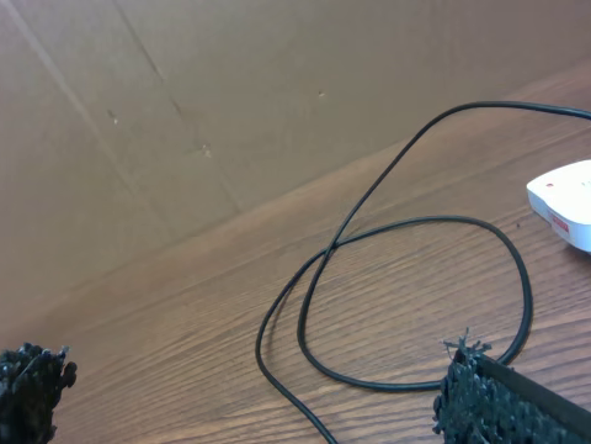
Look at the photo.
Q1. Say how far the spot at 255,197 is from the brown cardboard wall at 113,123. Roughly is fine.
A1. 25 cm

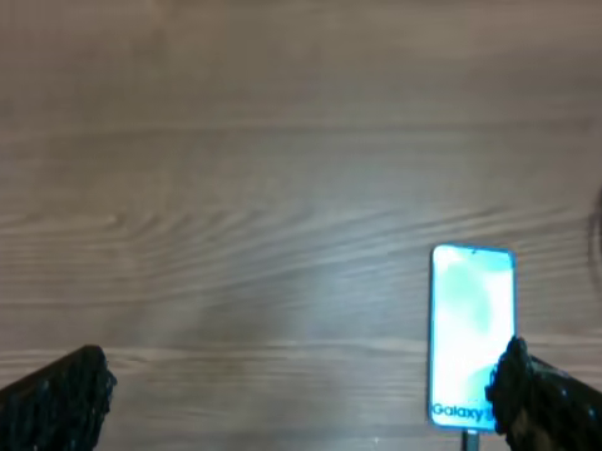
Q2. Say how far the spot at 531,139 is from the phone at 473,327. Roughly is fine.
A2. 21 cm

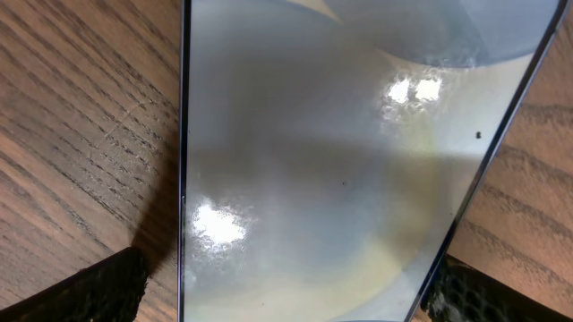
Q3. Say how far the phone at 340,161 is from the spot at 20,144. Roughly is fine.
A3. 9 cm

